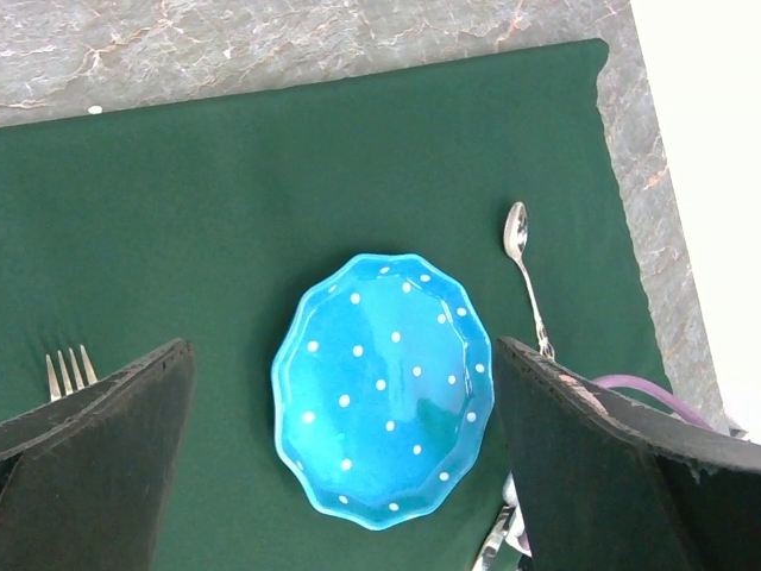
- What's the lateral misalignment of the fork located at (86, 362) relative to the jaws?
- My estimate is 14.2 centimeters to the left.
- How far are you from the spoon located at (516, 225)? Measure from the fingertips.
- About 36.5 centimeters from the spoon located at (516, 225).
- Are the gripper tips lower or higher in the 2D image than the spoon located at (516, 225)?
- The gripper tips are lower in the 2D image.
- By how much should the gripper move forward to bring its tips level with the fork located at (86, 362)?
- 6.8 centimeters in the pointing direction.
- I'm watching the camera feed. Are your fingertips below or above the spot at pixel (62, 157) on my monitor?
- The fingertips appear below the spot at pixel (62, 157) in the picture.
